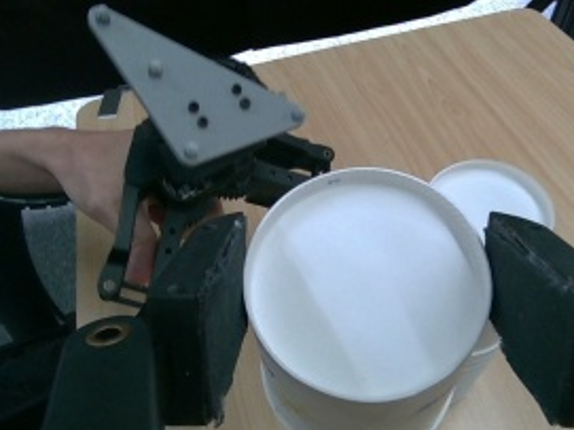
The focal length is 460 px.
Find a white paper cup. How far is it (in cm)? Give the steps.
Pixel: (367, 276)
Opposite edges: (247, 263), (465, 357)
Apparent size = √((465 - 247)² + (357 - 263)²) = 237 px
Actual size ≈ 4.5 cm
Depth = focal length · actual size / apparent size = 460 · 4.5 / 237 = 8.7 cm
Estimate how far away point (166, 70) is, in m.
0.188
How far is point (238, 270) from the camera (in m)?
0.091
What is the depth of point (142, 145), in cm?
22.6
